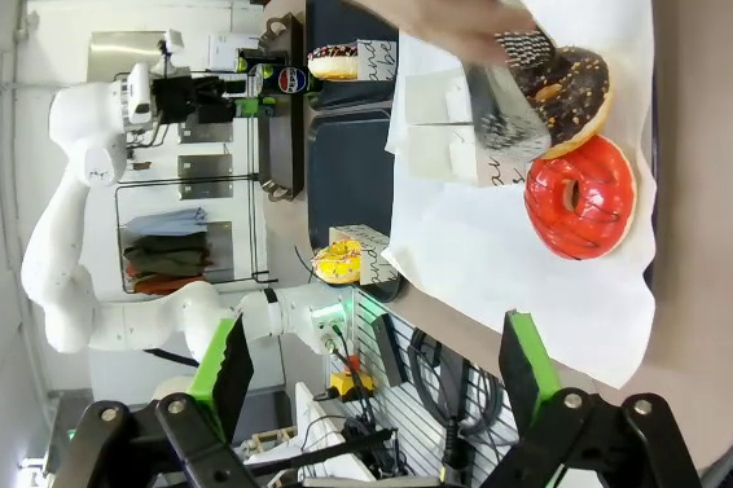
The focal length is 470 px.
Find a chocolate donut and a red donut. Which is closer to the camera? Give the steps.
Chocolate donut: pixel (329, 62), depth ≈ 59.1 cm
Red donut: pixel (580, 193), depth ≈ 30.5 cm
Comparison: 30.5 < 59.1
Closer to the camera: red donut
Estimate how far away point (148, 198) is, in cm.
351.0
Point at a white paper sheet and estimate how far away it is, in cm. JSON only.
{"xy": [468, 245], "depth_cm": 45.3}
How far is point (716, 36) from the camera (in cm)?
22.7
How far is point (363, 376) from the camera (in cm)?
104.5
